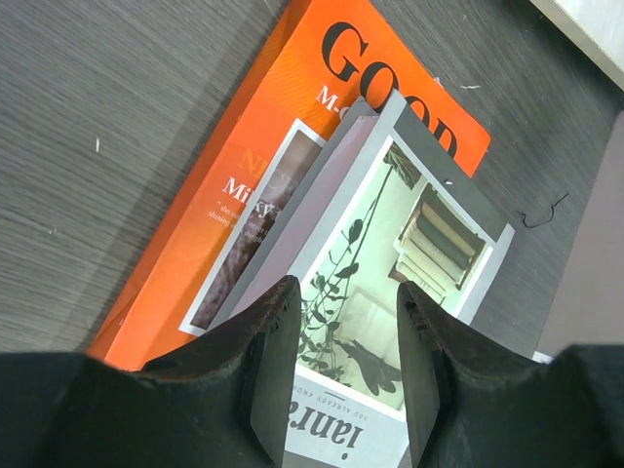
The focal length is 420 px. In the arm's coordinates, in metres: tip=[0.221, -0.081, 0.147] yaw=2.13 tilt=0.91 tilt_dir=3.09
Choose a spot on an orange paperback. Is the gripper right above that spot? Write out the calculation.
Orange paperback: pixel (334, 58)
Spot straight below the gripper: (233, 241)
Offset right in the image ~ 0.064 m
Offset up in the image ~ 0.105 m
Image right, in the arm's axes = (cos(yaw), sin(yaw)) = (cos(2.13), sin(2.13)) = (-0.531, 0.848)
Image up, in the arm's axes = (-sin(yaw), cos(yaw)) = (-0.848, -0.531)
Move = offset right * image right + offset up * image up = 0.064 * (-0.531, 0.848) + 0.105 * (-0.848, -0.531) = (-0.123, -0.001) m
Goal = tip + move = (0.221, -0.081) + (-0.123, -0.001) = (0.098, -0.082) m
Length of the move = sqrt((-0.123)**2 + (-0.001)**2) = 0.123 m
Lined up (within 0.02 m)? 0.123 >= 0.02, so no
